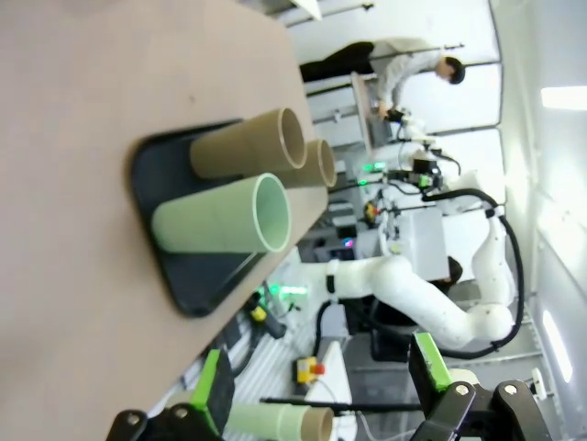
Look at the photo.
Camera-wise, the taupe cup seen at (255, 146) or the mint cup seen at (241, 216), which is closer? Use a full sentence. Between the taupe cup seen at (255, 146) and the mint cup seen at (241, 216), the one more in the foreground is the mint cup.
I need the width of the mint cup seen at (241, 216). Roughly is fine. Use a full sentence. The breadth of the mint cup seen at (241, 216) is about 72 mm.
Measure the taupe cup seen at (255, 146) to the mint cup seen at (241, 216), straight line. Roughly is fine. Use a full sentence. The taupe cup seen at (255, 146) and the mint cup seen at (241, 216) sit about 131 mm from each other.
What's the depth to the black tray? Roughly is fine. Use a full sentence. From the viewpoint of this photo, the black tray is 475 mm away.
